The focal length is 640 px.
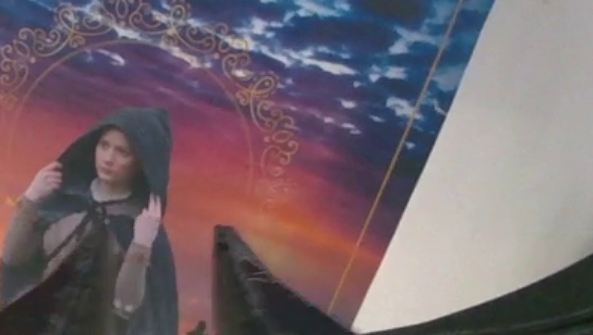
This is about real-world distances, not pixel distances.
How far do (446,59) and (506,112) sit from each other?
0.203m

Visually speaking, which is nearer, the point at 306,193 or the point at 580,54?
the point at 306,193

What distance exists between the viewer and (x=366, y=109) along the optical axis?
0.596 ft

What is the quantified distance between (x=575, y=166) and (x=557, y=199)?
0.023 metres

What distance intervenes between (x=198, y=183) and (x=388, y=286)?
20.8cm

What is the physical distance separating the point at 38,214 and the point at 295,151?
7.5 centimetres

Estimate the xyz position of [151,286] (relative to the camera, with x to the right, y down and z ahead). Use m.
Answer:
(-0.042, 0.035, 0.183)

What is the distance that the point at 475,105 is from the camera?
35.4 centimetres

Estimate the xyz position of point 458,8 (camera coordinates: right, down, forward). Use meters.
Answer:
(0.041, -0.042, 0.180)

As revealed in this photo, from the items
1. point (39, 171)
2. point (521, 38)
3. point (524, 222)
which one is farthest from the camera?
point (524, 222)

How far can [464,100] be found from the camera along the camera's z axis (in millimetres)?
348

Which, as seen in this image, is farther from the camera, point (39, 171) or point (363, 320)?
point (363, 320)

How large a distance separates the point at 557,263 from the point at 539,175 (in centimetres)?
8.4

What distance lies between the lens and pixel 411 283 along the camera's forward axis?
0.376 m

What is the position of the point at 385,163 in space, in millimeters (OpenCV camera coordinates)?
(23, -1, 186)

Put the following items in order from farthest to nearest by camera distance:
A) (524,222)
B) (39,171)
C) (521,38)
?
1. (524,222)
2. (521,38)
3. (39,171)

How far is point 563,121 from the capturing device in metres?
0.409

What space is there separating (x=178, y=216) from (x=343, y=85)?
0.058 meters

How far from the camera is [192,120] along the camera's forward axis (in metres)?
0.175

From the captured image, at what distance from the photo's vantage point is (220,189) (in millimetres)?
180

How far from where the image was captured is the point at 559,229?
0.451 m

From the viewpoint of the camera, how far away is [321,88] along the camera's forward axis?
0.179 m

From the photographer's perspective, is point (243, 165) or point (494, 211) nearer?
point (243, 165)
